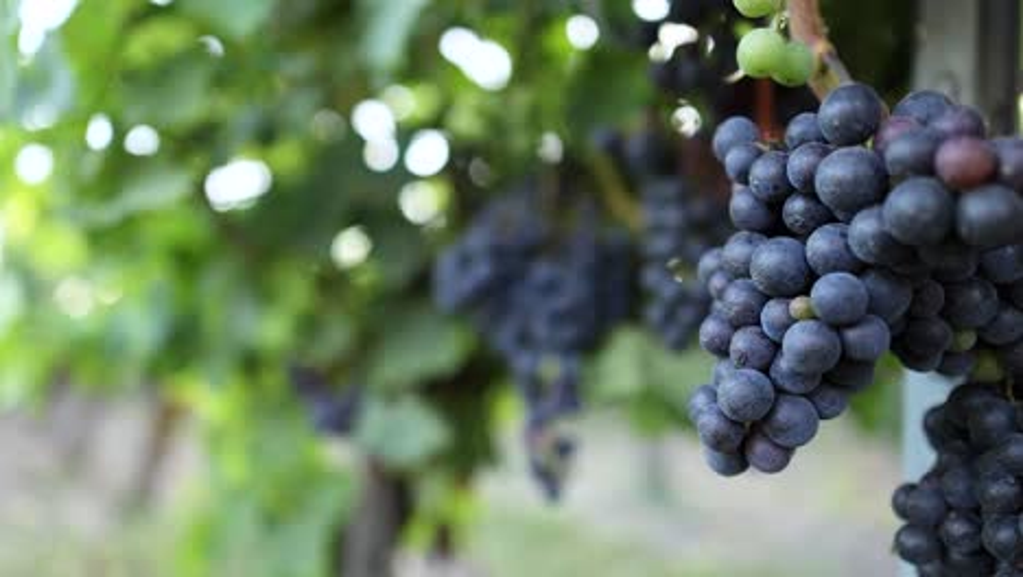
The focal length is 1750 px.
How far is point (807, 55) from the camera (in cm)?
40.2
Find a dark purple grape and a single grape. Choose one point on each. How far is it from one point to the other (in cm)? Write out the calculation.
Dark purple grape: at (851, 114), depth: about 38.0 cm
Single grape: at (919, 213), depth: about 35.6 cm
Difference across the image: about 2.4 cm
Depth difference = 38.0 - 35.6 = 2.4 cm
Straight-line distance = sqrt(difference across the image^2 + depth difference^2) = sqrt(2.4^2 + 2.4^2) = 3.4 cm
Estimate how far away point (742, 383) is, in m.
0.382
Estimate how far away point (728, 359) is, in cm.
39.5
